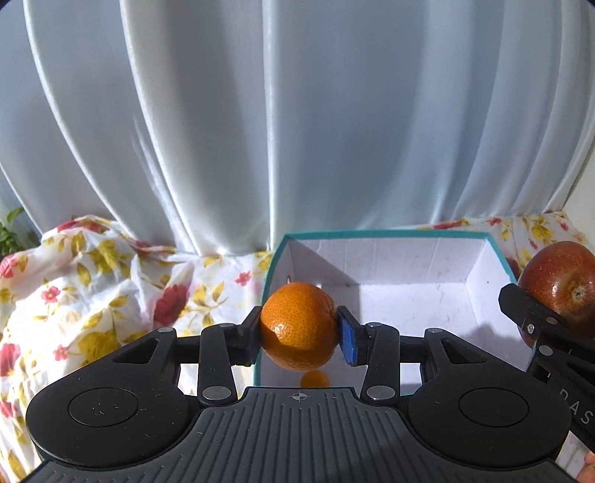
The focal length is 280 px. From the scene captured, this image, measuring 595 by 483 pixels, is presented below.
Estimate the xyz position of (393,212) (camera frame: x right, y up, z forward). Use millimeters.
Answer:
(170, 58, 472)

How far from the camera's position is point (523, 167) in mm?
389

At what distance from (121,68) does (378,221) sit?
1.572 feet

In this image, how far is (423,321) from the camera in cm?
35.4

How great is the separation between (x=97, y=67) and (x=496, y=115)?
1.952 feet

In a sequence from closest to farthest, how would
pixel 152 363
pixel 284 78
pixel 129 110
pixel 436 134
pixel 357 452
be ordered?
1. pixel 357 452
2. pixel 152 363
3. pixel 284 78
4. pixel 129 110
5. pixel 436 134

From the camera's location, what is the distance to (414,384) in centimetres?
29.2

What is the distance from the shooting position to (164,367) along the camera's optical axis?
71 millimetres

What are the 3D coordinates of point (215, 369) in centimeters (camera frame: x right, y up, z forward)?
(-2.4, -3.6, 7.2)

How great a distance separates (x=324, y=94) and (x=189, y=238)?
328mm

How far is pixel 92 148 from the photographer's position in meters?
0.32

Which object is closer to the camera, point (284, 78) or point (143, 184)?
point (284, 78)

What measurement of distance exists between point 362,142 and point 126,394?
390mm

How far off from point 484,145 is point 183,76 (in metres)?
0.46

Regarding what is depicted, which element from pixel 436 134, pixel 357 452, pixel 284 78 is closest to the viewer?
pixel 357 452

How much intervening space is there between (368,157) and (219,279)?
0.31 meters

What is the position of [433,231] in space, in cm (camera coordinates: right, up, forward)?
(17.7, 1.8, 33.2)

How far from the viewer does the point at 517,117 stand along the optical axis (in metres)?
0.32

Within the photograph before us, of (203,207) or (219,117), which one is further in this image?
(203,207)

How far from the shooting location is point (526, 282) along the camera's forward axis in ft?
0.37

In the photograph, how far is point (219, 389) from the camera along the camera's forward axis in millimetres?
63

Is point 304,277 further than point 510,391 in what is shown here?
Yes

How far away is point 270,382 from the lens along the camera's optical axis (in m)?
0.26
